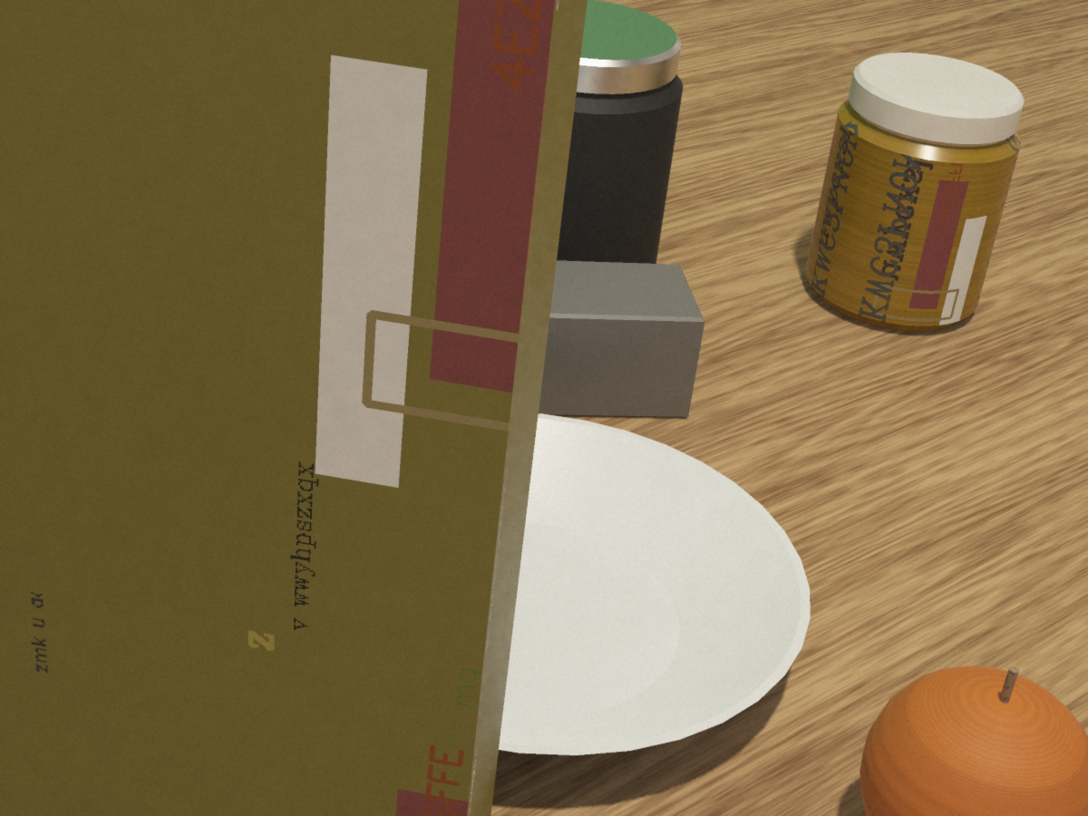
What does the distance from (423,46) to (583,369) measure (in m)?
0.355

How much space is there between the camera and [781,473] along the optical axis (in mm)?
615

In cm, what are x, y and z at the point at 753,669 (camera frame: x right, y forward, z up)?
(6.1, 48.7, -7.6)

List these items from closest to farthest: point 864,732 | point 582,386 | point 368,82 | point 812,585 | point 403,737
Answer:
point 368,82, point 403,737, point 864,732, point 812,585, point 582,386

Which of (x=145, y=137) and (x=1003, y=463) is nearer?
(x=145, y=137)

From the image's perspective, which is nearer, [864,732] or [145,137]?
[145,137]

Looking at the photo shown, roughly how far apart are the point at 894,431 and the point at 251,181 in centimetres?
40.8

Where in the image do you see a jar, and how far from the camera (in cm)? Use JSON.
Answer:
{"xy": [914, 190], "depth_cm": 68.2}

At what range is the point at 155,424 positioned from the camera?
1.041 ft

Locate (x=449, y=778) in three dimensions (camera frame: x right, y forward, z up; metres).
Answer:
(-0.020, 0.352, -0.078)

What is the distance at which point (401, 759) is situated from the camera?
0.352 meters

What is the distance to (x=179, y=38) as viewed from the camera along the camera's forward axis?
0.909 ft

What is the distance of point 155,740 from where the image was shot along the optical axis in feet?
1.178

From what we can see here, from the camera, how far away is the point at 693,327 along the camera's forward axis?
0.619m

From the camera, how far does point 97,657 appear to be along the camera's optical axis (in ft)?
1.147

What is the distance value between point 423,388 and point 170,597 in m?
0.076

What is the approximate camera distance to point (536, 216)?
0.959 ft

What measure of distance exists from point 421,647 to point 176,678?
54 millimetres
